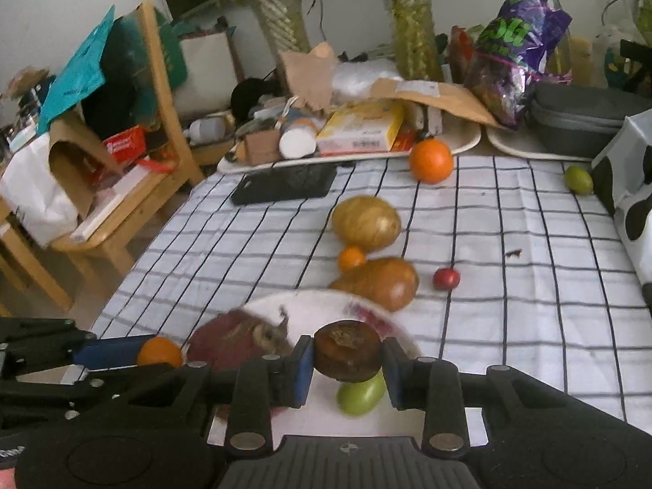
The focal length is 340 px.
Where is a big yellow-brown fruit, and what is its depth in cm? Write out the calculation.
Pixel: (366, 222)
Edge pixels: (334, 210), (398, 235)
Apparent span = sqrt((398 - 334)^2 + (235 - 210)^2) = 69 px
Actual span: about 6.3 cm
Depth = focal length * actual span / apparent span = 340 * 6.3 / 69 = 31.0 cm
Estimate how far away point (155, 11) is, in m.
0.63
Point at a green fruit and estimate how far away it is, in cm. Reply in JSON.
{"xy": [577, 179], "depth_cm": 30.0}
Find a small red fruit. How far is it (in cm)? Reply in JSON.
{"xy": [446, 279], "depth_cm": 26.0}
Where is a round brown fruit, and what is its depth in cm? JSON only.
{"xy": [346, 344], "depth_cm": 12.5}
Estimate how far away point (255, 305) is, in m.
0.27
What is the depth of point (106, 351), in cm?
16.3
